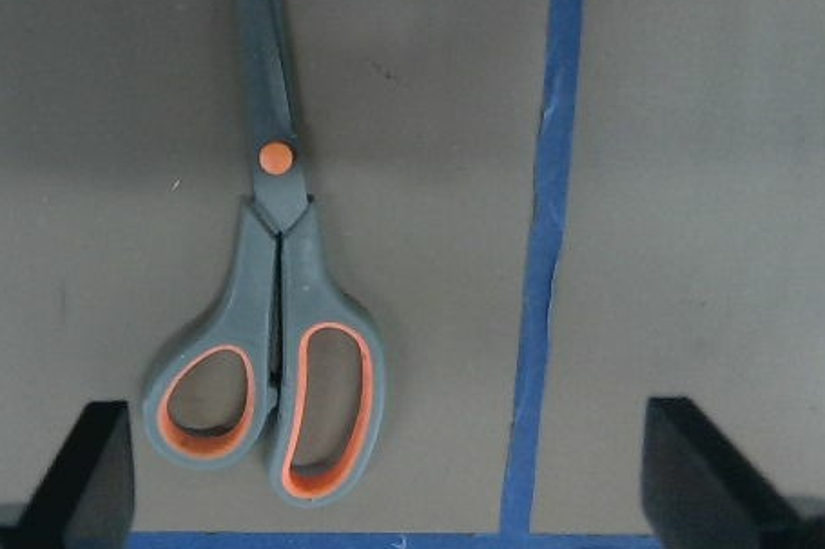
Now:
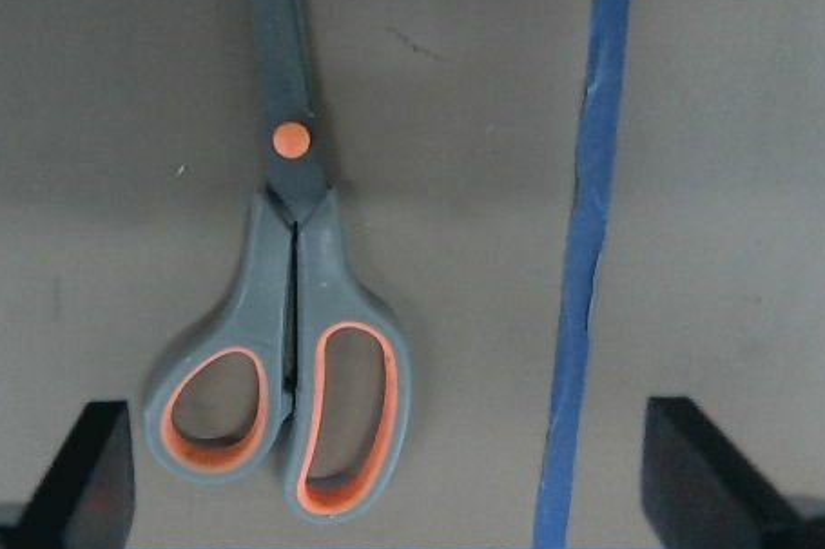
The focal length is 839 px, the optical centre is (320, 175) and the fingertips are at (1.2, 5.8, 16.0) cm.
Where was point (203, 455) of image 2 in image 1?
[197, 444]
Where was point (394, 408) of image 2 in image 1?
[370, 401]
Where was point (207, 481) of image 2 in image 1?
[200, 467]
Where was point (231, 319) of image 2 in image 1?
[221, 320]
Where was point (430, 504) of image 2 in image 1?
[404, 490]
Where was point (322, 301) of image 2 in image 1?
[304, 303]
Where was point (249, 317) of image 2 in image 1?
[237, 318]
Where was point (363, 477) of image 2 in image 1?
[342, 464]
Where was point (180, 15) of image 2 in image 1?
[176, 45]
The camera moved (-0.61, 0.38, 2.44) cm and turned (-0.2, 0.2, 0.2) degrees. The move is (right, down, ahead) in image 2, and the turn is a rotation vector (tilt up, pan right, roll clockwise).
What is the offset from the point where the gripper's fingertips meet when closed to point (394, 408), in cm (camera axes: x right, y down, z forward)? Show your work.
In image 1: (370, 401)
Lens distortion: small
Corrected for the turn = (370, 401) rotated by (0.2, -0.2, -0.2) degrees = (368, 398)
Disparity in x = 368 - 394 = -26 px
Pixels from centre = 368 - 320 = 48 px
Depth = (focal length * move right - pixels from centre * move ahead) / disparity = (839 * (-0.61) - 48 * 2.44) / (-26) = (-511.79 - 117.12) / (-26) = -628.91 / (-26) = 24.2 cm
Right of the camera = (x - centre x) * depth / focal length = (394 - 320) * 24.2 / 839 = 2.1 cm
Down from the camera = (y - centre y) * depth / focal length = (408 - 175) * 24.2 / 839 = 6.7 cm
From the fingertips = (right, down, depth) - fingertips = (2.1, 6.7, 24.2) - (1.2, 5.8, 16.0) = (0.9, 0.9, 8.2) cm
Between the fingers? no
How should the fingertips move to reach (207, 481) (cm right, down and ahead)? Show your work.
In image 1: (200, 467)
Lens distortion: small, but the shift is too small to rely on once the turn is undone
Estimated depth ~ 25.1 cm
Right of the camera = (x - centre x) * depth / focal length = (207 - 320) * 25.1 / 839 = -3.4 cm
Down from the camera = (y - centre y) * depth / focal length = (481 - 175) * 25.1 / 839 = 9.2 cm
From the fingertips = (right, down, depth) - fingertips = (-3.4, 9.2, 25.1) - (1.2, 5.8, 16.0) = (-4.6, 3.4, 9.1) cm
Between the fingers? no
